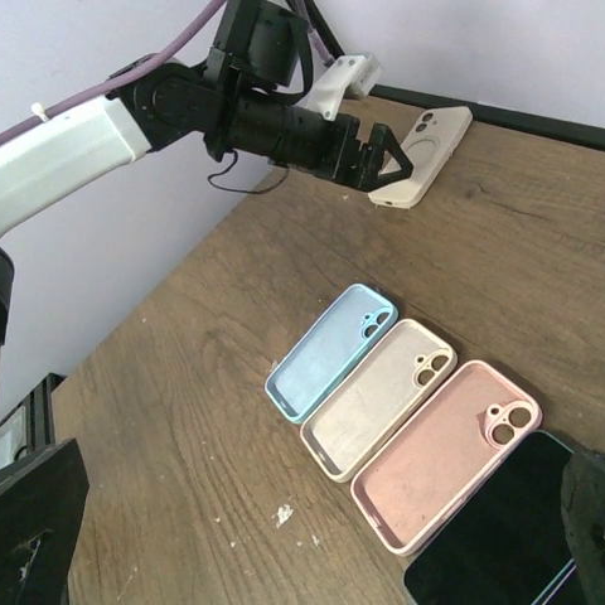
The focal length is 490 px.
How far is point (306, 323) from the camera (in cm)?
55.3
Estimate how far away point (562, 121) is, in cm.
53.1
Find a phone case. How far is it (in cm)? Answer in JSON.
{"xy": [412, 359], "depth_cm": 44.3}
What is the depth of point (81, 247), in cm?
78.8
